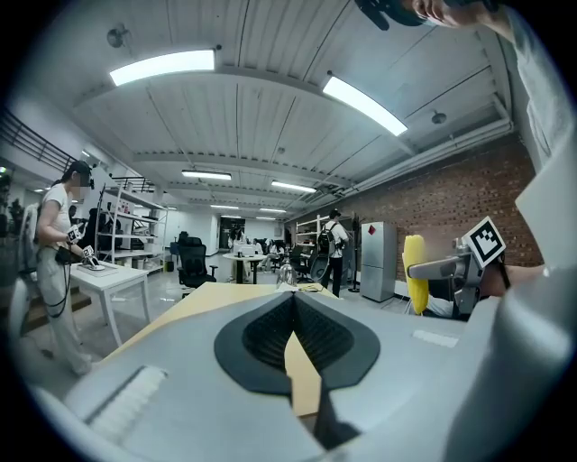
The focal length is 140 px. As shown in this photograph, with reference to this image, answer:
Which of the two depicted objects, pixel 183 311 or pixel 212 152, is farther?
pixel 212 152

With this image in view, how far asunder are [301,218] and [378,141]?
3874 mm

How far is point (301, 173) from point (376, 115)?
6.859 feet

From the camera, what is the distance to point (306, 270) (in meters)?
3.25

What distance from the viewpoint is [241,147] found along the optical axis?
7.499 ft

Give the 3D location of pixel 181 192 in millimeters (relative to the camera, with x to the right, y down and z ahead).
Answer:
(-3943, -1225, 4116)

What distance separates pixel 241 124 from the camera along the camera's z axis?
1.72 meters

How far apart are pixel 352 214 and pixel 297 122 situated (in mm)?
2706

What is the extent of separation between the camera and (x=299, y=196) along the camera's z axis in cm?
480.8

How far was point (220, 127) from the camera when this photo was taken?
173.0 centimetres

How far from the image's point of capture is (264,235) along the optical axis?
539.1cm

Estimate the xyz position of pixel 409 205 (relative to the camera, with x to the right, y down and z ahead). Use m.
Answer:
(2.280, -0.394, 2.052)

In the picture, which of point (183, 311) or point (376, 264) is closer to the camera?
point (183, 311)

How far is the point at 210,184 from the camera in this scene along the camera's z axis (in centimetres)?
388.4

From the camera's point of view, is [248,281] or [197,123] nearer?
[197,123]

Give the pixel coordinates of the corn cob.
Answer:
(416,252)

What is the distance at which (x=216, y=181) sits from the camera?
371.1 centimetres

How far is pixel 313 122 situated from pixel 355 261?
2870mm
